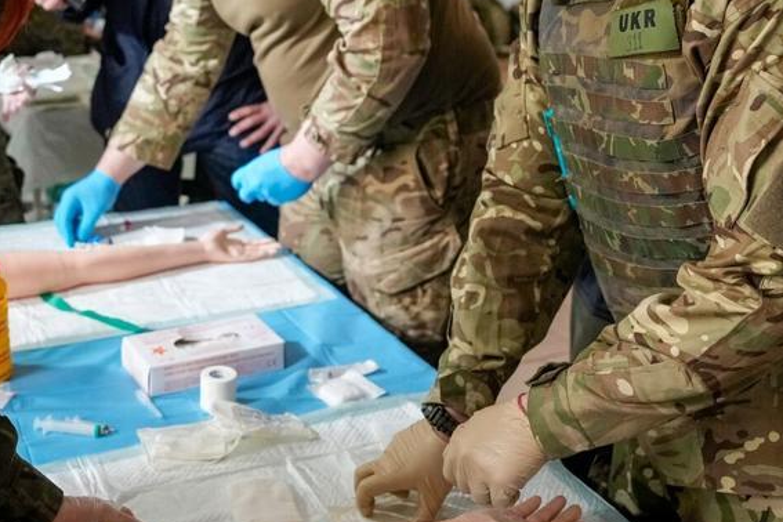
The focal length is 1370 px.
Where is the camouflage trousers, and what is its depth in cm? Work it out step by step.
Pixel: (398, 223)
Edges: (358, 303), (461, 107)
Span in the image = √((461 − 358)² + (303 − 107)²) = 221 px
Real span ≈ 38.7 cm
Distance from the camera = focal length × real span / span in the image = 1370 × 38.7 / 221 = 239.9 cm
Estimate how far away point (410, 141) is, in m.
2.366
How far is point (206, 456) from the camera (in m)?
1.708
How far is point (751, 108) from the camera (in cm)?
126.9
